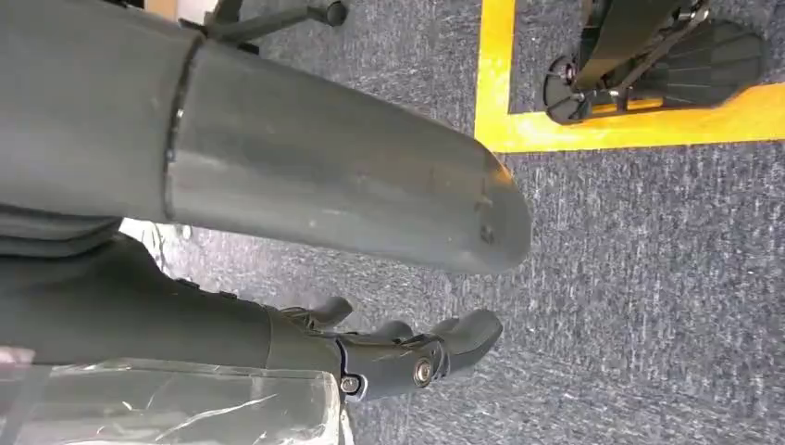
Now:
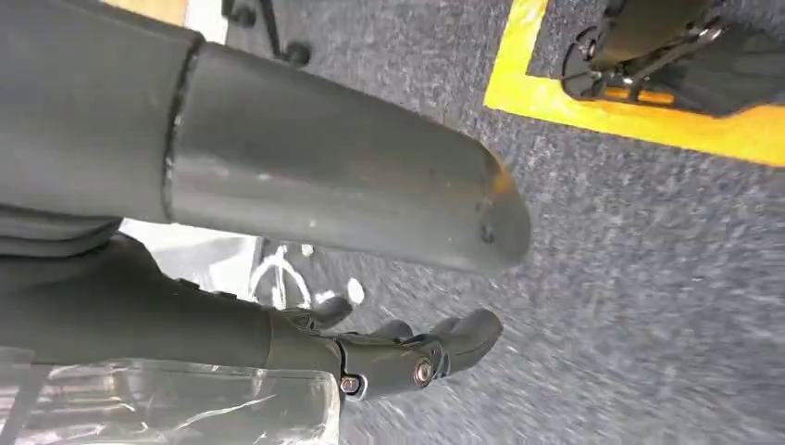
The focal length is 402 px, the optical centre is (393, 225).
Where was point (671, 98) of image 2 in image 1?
[660, 101]
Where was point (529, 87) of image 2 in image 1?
[515, 124]
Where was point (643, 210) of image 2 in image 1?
[667, 215]
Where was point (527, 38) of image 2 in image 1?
[500, 82]
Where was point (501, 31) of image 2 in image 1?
[474, 82]
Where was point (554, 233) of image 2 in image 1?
[579, 259]
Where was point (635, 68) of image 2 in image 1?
[616, 81]
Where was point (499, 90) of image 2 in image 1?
[486, 134]
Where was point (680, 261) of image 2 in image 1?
[725, 258]
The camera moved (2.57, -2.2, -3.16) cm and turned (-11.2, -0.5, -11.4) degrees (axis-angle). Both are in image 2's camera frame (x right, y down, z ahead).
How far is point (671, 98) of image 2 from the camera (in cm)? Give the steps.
Match in image 1: (660, 101)
Lens distortion: small
Without the rotation = (660, 101) rotated by (11.2, 0.5, 11.4) degrees = (713, 70)
Disparity in x = 713 - 671 = 42 px
Pixels from centre = 713 - 393 = 320 px
Depth = (focal length · move right - pixels from centre · move ahead) / disparity = (402 · 2.57 - 320 · (-3.16)) / 42 = (1033.14 - (-1011.2)) / 42 = 2044.34 / 42 = 48.7 cm
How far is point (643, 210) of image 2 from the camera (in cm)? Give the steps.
Match in image 1: (667, 215)
Lens distortion: small
Without the rotation = (667, 215) rotated by (11.2, 0.5, 11.4) degrees = (680, 192)
Disparity in x = 680 - 643 = 37 px
Pixels from centre = 680 - 393 = 287 px
Depth = (focal length · move right - pixels from centre · move ahead) / disparity = (402 · 2.57 - 287 · (-3.16)) / 37 = (1033.14 - (-906.92)) / 37 = 1940.06 / 37 = 52.4 cm
